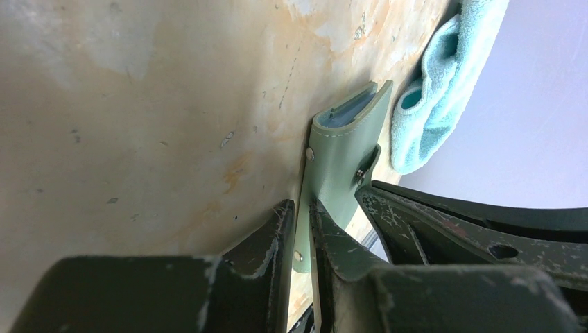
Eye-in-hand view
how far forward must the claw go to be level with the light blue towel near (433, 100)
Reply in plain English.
Along where the gripper points, the separation between its tips and the light blue towel near (433, 100) is 0.140 m.
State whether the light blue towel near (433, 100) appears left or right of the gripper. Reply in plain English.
The side of the gripper that the light blue towel near (433, 100) is on is the right.
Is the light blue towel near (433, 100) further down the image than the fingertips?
No.
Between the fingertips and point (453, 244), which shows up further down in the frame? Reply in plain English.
Point (453, 244) is further down in the frame.
